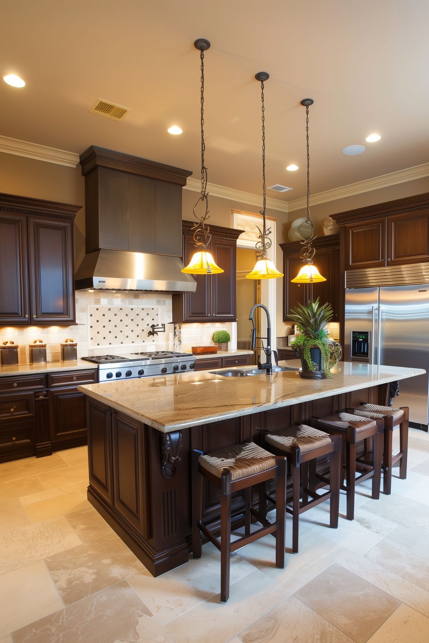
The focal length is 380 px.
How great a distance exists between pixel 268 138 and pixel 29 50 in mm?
2379

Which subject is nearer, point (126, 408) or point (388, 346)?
point (126, 408)

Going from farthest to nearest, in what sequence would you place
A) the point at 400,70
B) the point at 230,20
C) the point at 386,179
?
the point at 386,179 → the point at 400,70 → the point at 230,20

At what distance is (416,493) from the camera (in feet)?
9.69

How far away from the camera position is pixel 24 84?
10.00 ft

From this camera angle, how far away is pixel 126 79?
9.88ft

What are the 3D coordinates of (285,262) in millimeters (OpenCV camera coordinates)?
(1253, -1028, 6594)

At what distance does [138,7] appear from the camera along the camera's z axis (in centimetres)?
232

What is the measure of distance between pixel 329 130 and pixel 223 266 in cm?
232

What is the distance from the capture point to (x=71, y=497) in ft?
9.72

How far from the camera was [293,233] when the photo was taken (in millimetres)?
6309

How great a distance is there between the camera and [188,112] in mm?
3535

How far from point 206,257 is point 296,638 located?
2.22m

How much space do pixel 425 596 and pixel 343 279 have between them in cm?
402

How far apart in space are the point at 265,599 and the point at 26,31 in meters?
3.67

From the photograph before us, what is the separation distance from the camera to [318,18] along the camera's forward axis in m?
2.42

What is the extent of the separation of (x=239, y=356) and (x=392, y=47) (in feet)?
12.5

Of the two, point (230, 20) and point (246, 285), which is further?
point (246, 285)

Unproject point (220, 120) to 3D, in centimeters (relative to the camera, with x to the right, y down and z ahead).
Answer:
(6, -197, 368)

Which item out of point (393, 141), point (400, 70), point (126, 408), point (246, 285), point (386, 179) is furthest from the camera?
point (246, 285)

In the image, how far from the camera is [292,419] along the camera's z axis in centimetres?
281

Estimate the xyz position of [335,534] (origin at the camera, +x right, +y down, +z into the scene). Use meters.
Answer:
(0.77, 1.36, 2.40)
